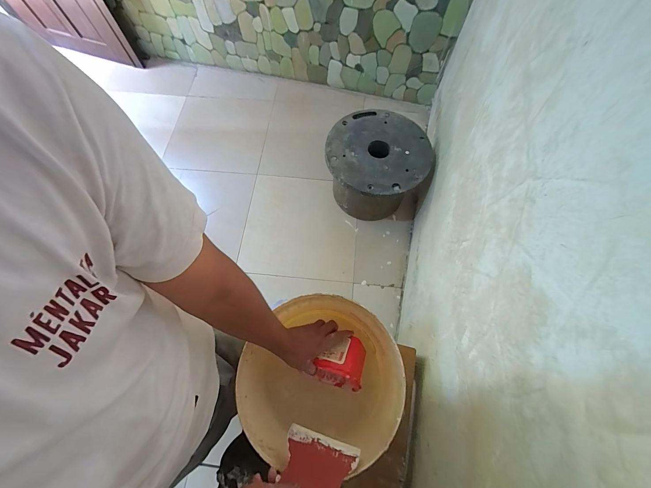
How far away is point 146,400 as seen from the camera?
27.0cm

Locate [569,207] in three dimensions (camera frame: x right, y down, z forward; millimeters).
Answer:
(369, -55, 423)

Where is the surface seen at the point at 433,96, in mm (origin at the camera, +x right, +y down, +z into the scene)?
(713, -976, 1858)

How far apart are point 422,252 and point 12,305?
1230mm

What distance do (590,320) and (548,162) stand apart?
0.969 feet

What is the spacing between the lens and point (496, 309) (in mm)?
550

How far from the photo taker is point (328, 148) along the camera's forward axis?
51.23 inches

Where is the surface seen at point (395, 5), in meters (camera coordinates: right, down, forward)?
(0.371, -1.256, 1.478)

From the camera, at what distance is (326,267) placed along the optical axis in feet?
4.781

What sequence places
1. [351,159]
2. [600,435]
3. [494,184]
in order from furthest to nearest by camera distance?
[351,159] > [494,184] > [600,435]

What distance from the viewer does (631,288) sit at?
11.80 inches

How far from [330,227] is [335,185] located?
23.3cm

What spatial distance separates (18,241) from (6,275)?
0.059 ft

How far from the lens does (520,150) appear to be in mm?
614

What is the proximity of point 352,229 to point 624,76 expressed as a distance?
1.192 meters

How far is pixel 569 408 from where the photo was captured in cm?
34.0

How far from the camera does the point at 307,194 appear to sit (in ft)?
5.284

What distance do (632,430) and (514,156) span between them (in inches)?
21.37

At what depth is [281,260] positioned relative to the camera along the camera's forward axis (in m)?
1.456

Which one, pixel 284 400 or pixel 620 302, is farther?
pixel 284 400

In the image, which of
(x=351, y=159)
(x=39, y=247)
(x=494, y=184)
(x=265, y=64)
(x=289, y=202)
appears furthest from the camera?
(x=265, y=64)

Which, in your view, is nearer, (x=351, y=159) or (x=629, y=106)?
(x=629, y=106)

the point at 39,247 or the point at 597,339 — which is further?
the point at 597,339
